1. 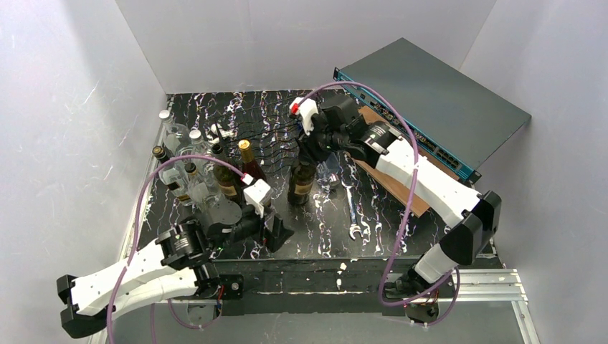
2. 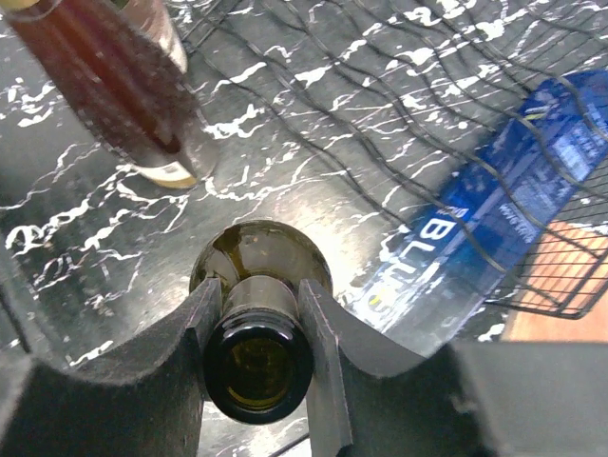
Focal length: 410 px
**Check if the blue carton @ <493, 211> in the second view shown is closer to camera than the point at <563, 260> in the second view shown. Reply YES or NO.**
YES.

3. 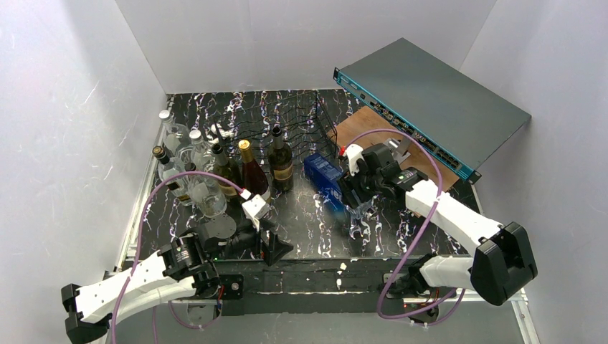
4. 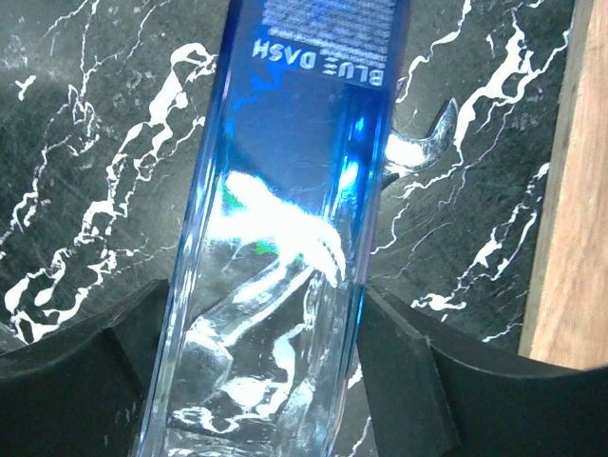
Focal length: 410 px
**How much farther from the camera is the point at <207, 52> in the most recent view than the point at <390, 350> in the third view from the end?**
14.0 cm.

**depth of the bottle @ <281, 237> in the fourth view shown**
About 12.5 cm.

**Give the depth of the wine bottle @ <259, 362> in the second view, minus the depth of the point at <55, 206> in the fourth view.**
-12.5 cm.

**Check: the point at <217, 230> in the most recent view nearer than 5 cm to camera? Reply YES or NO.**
NO.

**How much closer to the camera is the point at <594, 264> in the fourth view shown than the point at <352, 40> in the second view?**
18.5 cm.

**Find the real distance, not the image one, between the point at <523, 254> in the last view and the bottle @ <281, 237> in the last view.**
About 17.7 cm.

